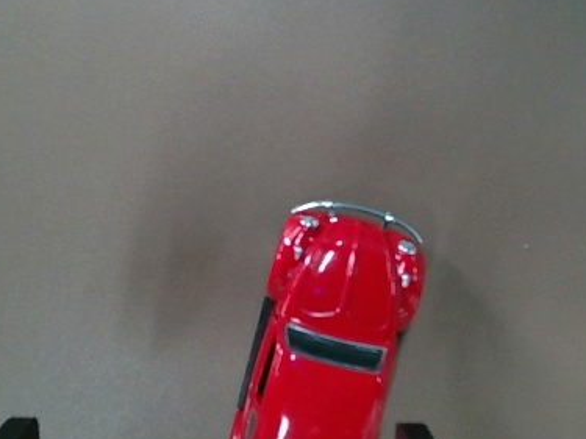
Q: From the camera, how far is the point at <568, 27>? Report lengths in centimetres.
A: The point at <568, 27> sits about 19.3 cm away.
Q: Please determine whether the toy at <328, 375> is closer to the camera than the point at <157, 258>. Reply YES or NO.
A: YES
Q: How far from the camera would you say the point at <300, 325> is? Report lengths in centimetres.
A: I'd estimate 16.4 cm.
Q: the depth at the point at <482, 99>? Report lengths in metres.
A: The camera is 0.192 m from the point at <482, 99>.
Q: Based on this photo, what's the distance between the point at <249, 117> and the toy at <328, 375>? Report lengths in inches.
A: About 3.3 in.
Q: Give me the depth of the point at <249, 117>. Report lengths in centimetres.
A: Estimated at 19.1 cm.
